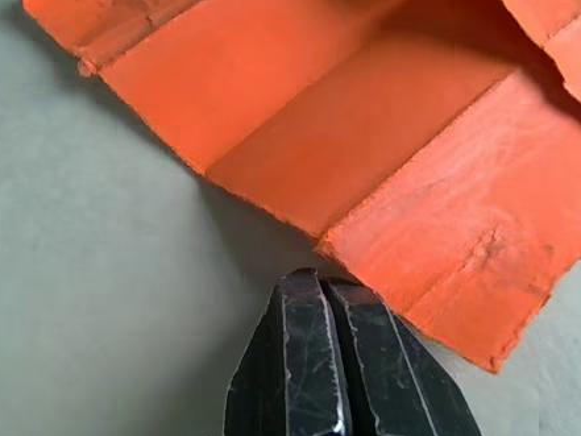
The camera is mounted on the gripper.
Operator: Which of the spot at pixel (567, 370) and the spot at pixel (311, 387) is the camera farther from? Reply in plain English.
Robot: Between the spot at pixel (567, 370) and the spot at pixel (311, 387), the greater distance from the camera belongs to the spot at pixel (567, 370).
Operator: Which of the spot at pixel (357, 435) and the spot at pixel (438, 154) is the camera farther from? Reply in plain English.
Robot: Between the spot at pixel (357, 435) and the spot at pixel (438, 154), the greater distance from the camera belongs to the spot at pixel (438, 154).
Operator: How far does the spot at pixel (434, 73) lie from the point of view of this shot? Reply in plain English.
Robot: From the viewpoint of this photo, the spot at pixel (434, 73) is 0.120 metres away.
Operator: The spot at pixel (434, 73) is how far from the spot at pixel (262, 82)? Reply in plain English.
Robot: The distance of the spot at pixel (262, 82) from the spot at pixel (434, 73) is about 0.041 metres.
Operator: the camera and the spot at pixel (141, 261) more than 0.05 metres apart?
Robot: yes
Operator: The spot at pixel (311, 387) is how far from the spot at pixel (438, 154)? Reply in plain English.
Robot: The spot at pixel (311, 387) lies at a distance from the spot at pixel (438, 154) of about 0.062 metres.
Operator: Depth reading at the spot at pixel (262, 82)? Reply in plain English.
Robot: The spot at pixel (262, 82) lies at roughly 0.128 metres from the camera.
